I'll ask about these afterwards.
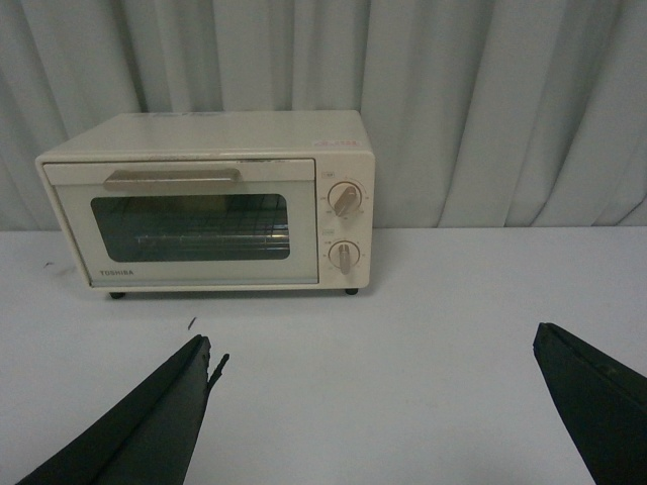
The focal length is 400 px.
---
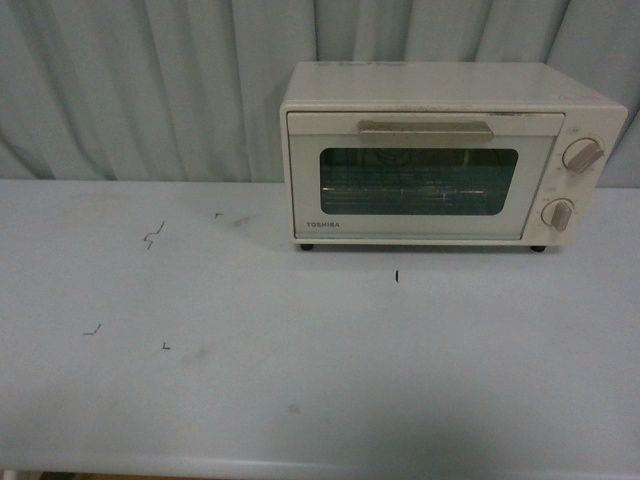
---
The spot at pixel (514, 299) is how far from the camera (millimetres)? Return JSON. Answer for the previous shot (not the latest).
{"answer_mm": 515}

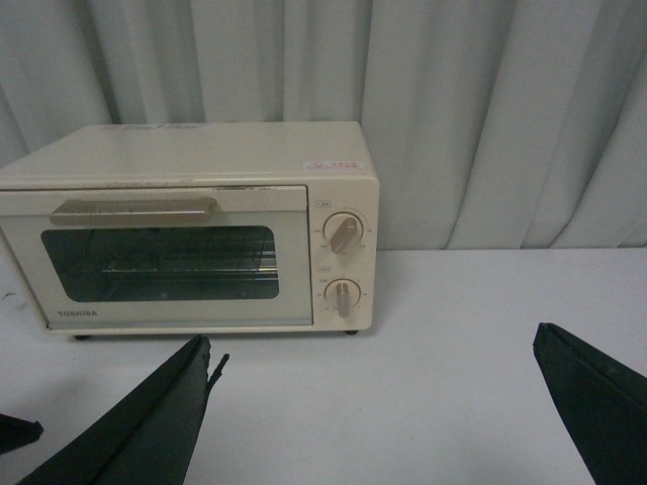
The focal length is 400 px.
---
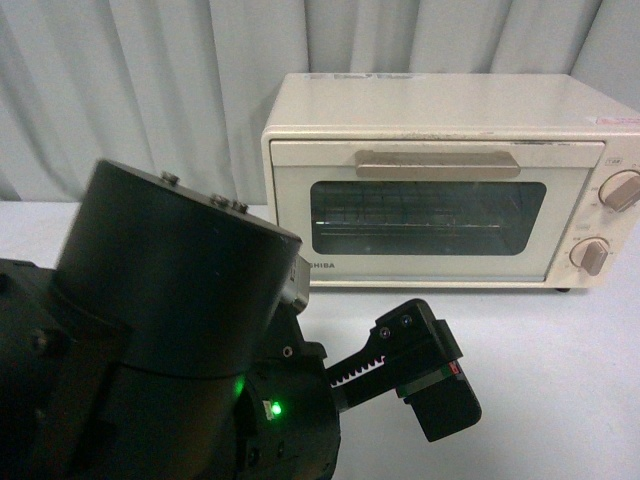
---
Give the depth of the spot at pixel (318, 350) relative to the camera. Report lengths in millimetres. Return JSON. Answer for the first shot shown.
{"answer_mm": 440}

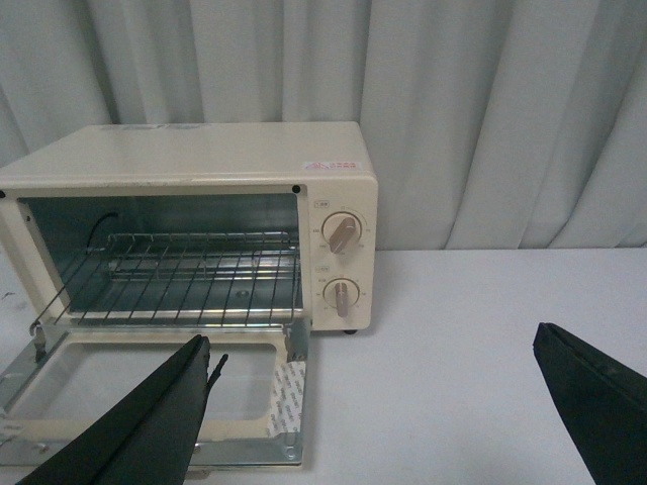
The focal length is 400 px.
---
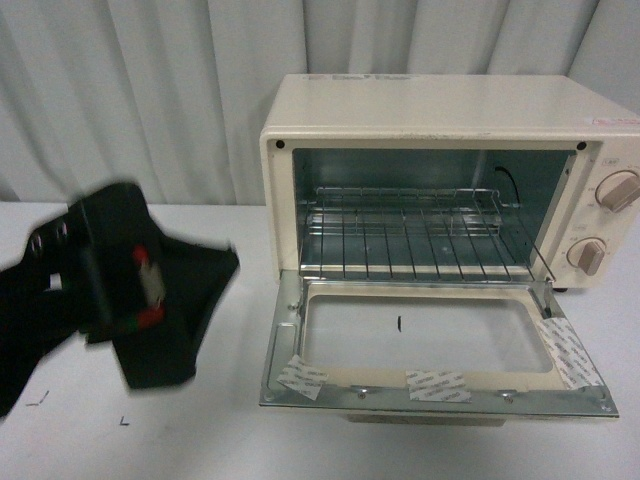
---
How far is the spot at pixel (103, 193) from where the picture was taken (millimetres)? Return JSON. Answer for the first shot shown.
{"answer_mm": 418}

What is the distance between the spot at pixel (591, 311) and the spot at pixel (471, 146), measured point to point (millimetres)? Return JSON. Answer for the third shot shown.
{"answer_mm": 256}

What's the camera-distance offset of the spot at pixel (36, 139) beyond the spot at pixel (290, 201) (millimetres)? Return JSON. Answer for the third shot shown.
{"answer_mm": 163}

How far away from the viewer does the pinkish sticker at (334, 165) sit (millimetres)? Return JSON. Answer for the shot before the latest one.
{"answer_mm": 374}

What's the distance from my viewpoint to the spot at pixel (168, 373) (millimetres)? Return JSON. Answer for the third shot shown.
{"answer_mm": 82}

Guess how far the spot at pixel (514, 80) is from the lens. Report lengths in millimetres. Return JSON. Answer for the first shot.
{"answer_mm": 493}

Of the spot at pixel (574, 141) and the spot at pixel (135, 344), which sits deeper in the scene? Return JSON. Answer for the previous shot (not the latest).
{"answer": "spot at pixel (574, 141)"}

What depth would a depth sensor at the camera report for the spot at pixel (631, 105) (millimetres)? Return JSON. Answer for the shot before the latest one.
{"answer_mm": 486}

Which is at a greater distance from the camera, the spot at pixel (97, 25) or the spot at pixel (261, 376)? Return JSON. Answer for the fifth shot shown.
{"answer": "spot at pixel (97, 25)"}

